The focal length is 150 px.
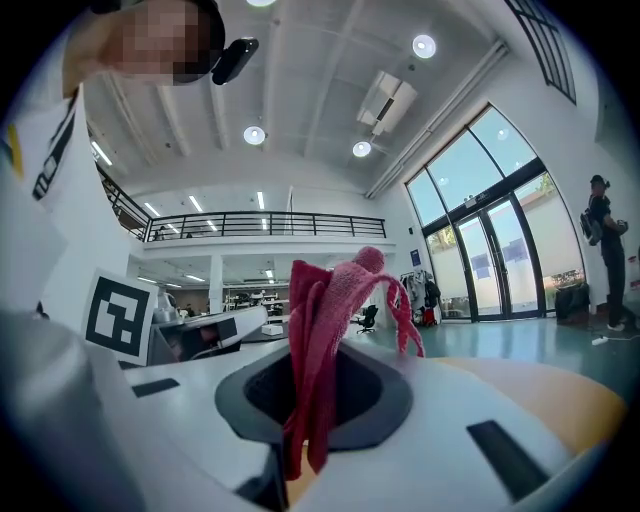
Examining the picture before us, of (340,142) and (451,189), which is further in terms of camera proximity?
(340,142)

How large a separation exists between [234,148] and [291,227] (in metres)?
3.203

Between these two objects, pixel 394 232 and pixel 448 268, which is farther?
pixel 394 232

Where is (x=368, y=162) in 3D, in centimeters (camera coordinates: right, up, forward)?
(177.8, 340.7, 448.4)

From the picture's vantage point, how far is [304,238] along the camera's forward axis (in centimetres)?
366.8

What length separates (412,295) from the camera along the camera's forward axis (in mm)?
3589

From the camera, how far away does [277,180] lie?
4.168m

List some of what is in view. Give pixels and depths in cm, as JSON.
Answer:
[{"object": "cloth", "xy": [330, 301], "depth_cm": 9.2}]

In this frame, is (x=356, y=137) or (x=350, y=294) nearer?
(x=350, y=294)

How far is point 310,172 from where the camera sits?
4.466 m

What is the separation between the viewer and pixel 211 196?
3949mm

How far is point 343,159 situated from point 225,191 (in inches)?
152.69

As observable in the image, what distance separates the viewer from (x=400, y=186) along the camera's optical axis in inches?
164.60

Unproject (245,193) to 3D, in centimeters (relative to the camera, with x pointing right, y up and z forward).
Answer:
(-215.5, 210.0, 415.6)

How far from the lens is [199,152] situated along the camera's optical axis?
11.344 ft

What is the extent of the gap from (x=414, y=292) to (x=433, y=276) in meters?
0.771

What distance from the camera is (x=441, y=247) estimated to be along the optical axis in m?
3.378

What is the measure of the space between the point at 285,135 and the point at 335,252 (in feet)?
12.111
